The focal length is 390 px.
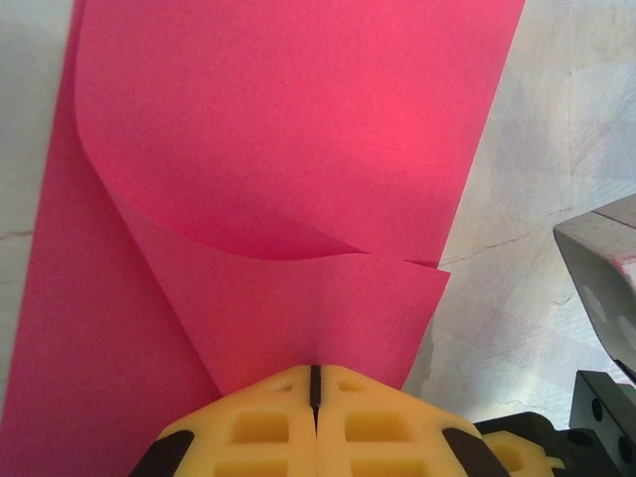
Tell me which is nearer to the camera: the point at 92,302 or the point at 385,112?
the point at 92,302

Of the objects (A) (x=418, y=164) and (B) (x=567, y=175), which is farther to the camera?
(B) (x=567, y=175)

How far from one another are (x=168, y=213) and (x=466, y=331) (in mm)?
113

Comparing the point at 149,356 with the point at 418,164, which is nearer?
the point at 149,356

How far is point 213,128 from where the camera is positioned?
0.066 m

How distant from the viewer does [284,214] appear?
0.080 meters

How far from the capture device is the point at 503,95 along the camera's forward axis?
11.6cm

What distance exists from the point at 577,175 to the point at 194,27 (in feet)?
0.550

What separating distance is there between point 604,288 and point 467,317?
0.054 metres

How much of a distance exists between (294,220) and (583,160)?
0.149 metres

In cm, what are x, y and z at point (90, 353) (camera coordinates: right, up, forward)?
(-3.6, -1.8, 6.3)

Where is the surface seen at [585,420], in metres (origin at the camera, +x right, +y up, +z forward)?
(0.090, -0.060, 0.127)

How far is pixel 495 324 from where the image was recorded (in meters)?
0.150

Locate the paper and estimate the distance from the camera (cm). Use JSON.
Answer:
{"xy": [298, 129], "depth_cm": 7.7}

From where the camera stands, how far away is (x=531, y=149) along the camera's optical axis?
0.438ft

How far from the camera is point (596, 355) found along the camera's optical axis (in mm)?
256

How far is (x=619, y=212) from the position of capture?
89mm

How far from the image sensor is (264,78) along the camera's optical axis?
0.230 feet
